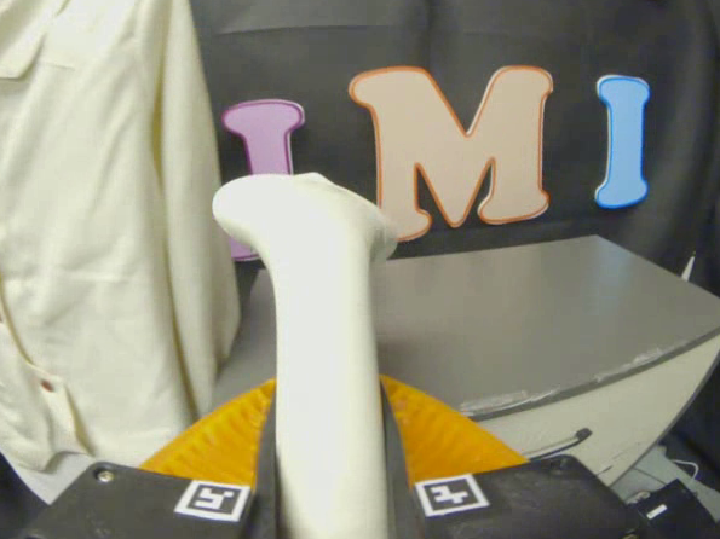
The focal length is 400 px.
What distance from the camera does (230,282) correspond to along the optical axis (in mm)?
350

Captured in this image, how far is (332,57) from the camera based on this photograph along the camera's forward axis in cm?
50.5

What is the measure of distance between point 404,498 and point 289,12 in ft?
2.094

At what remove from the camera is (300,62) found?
0.502 m

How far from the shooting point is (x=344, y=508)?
0.280 ft

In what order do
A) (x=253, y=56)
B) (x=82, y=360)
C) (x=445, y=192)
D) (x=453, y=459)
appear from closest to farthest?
(x=453, y=459) → (x=82, y=360) → (x=253, y=56) → (x=445, y=192)

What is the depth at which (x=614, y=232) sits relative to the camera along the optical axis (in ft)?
2.343

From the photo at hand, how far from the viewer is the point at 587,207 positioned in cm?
67.9

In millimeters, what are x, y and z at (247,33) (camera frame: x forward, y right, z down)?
(469, -164, -397)

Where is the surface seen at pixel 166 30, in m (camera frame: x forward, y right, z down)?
(0.210, -0.139, -0.194)

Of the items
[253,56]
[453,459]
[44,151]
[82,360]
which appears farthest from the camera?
[253,56]

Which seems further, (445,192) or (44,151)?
(445,192)

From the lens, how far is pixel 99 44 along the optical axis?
7.24 inches

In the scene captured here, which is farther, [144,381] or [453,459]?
[144,381]

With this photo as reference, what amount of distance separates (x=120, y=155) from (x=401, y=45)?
1.568ft

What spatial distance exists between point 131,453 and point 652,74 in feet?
3.565

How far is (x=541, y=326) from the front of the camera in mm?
359

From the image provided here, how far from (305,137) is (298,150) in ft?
0.085

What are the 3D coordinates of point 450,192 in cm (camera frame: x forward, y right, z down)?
(63.8, 15.3, -14.4)

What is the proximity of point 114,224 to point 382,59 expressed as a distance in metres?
0.481

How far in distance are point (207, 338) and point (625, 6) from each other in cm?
96.5

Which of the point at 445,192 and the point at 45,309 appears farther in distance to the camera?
the point at 445,192

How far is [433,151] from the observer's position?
596mm
